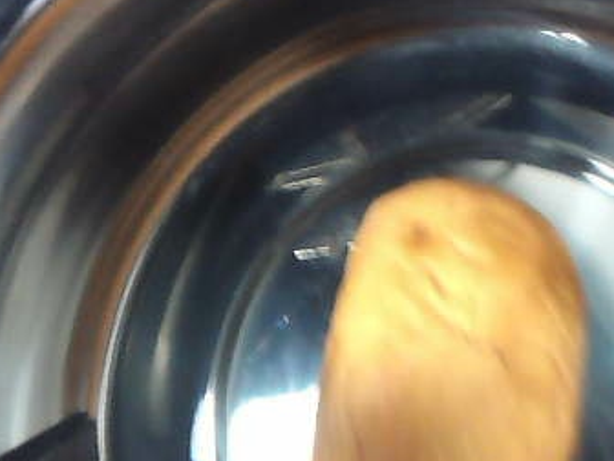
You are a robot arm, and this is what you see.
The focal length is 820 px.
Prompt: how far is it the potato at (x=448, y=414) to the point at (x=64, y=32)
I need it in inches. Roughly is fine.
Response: About 4 in

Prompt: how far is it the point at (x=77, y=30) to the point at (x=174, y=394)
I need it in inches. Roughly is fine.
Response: About 4 in

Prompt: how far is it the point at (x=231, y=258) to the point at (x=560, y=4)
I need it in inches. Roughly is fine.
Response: About 4 in

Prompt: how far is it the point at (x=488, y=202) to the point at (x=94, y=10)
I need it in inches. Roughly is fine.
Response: About 3 in

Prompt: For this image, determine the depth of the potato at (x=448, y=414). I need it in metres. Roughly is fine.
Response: About 0.14 m

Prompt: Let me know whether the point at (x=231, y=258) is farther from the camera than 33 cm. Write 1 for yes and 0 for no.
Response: 0

